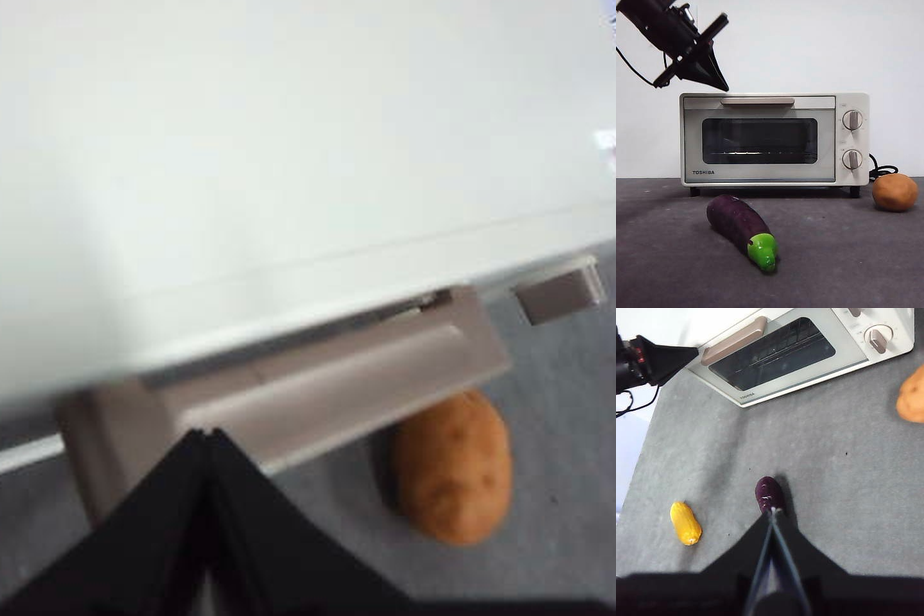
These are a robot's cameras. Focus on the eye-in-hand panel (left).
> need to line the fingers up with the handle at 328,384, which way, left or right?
Right
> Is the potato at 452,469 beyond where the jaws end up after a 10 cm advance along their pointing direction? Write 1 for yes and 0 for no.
1
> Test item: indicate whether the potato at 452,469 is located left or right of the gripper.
Right
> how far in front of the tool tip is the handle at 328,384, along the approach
52 mm
